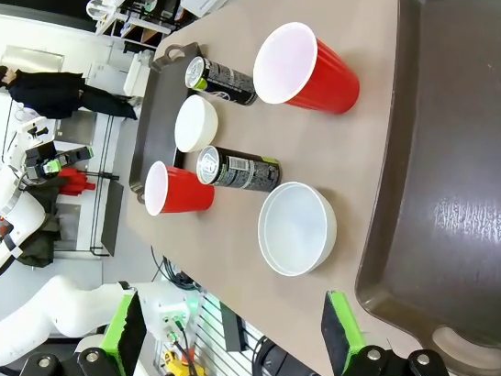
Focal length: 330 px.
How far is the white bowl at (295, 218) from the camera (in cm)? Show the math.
True span ≈ 11.3 cm
Edges: (297, 182), (297, 275)
Apparent span = 275 - 182 = 93 px
Distance = focal length · true span / apparent span = 330 · 11.3 / 93 = 40.1 cm
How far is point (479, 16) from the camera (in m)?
0.234
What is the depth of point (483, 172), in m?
0.246
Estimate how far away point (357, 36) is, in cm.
37.5
